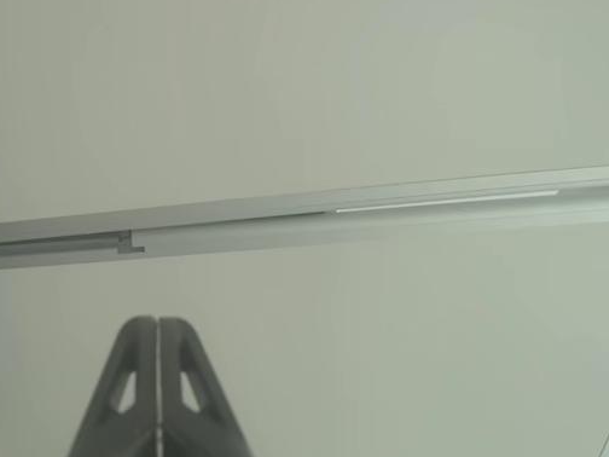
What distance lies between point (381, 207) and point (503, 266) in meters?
0.170

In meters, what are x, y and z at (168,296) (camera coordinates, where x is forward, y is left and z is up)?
(0.694, 0.161, -0.082)

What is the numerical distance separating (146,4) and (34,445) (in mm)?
598

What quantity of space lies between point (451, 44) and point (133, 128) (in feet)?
1.062

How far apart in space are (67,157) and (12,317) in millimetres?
219

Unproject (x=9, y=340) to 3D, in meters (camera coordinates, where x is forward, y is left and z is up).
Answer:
(0.673, 0.361, -0.139)

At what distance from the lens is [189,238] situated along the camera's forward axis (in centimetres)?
66.7

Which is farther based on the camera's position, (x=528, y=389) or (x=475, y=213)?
(x=528, y=389)

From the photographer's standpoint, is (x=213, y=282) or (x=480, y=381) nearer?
(x=213, y=282)

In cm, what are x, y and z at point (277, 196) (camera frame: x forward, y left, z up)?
(66.5, 3.1, 3.5)

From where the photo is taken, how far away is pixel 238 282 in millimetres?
698

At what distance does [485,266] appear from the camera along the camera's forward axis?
76.1cm

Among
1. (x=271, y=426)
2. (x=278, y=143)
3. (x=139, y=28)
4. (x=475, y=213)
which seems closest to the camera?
(x=139, y=28)

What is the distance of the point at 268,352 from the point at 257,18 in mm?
404

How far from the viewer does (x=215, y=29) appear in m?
0.572

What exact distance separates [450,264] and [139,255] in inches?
14.37

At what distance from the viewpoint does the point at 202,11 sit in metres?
0.563

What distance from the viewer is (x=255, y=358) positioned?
761mm

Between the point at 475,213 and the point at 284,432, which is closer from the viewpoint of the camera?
the point at 475,213

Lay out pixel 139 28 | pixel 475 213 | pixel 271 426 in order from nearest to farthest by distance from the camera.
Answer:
1. pixel 139 28
2. pixel 475 213
3. pixel 271 426

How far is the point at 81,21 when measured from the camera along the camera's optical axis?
54.1 cm

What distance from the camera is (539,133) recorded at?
0.694 m

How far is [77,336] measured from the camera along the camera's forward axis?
68.6 cm
